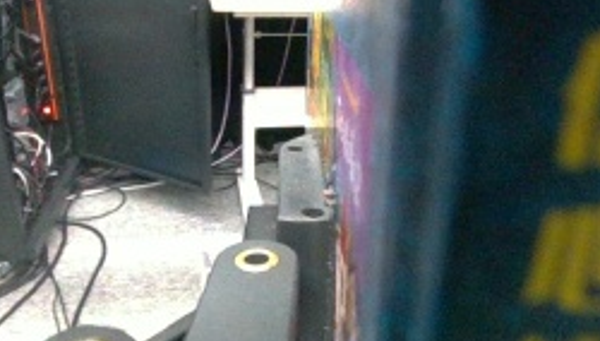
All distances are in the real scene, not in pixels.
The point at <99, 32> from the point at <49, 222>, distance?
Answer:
0.59 metres
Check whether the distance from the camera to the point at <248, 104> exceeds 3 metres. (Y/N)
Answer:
N
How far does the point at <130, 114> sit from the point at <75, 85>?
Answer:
0.24 metres
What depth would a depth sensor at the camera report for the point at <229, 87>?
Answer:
1.70 metres
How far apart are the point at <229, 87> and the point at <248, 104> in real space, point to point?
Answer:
0.12 metres
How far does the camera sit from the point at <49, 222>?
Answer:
1.53 metres
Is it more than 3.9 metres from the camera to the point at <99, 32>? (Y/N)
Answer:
N
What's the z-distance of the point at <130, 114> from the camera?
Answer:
1.62 metres
